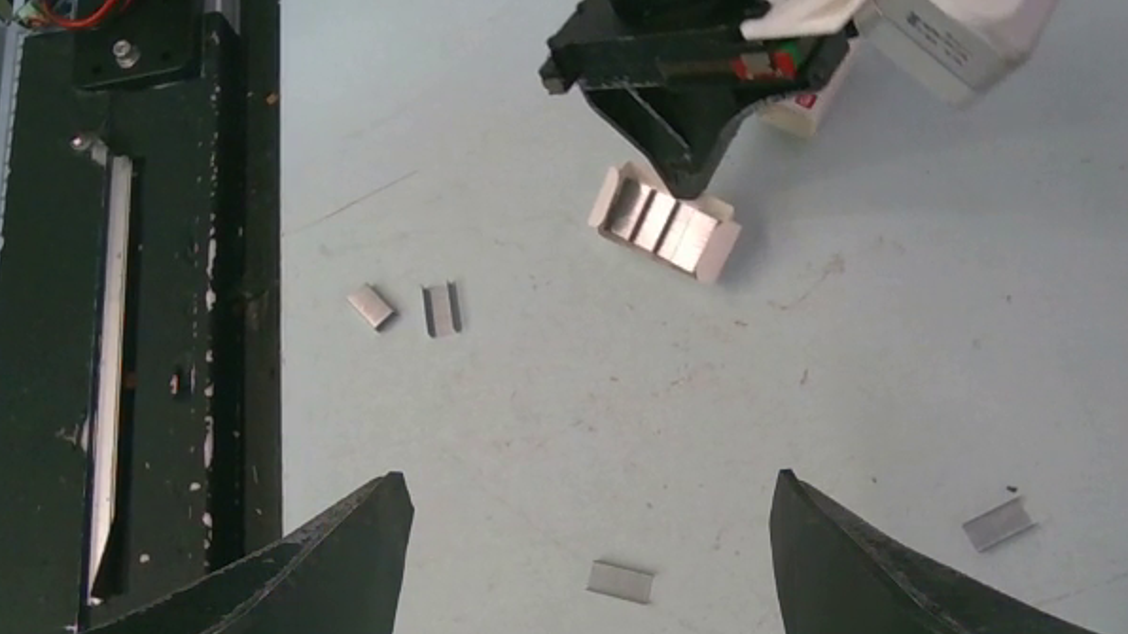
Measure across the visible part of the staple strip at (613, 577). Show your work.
Real size: about 2.7 cm
Opposite edges: (589, 572), (651, 587)
Size in pixels = sqrt((651 - 589)^2 + (587 - 572)^2) = 64 px
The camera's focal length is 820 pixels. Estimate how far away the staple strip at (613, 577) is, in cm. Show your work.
Distance = focal length * real size / size in pixels = 820 * 2.7 / 64 = 34.6 cm
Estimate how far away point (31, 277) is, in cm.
41.7
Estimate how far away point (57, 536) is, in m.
0.38
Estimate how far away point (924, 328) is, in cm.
36.3
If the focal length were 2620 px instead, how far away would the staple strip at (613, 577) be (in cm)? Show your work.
Distance = focal length * real size / size in pixels = 2620 * 2.7 / 64 = 110.5 cm
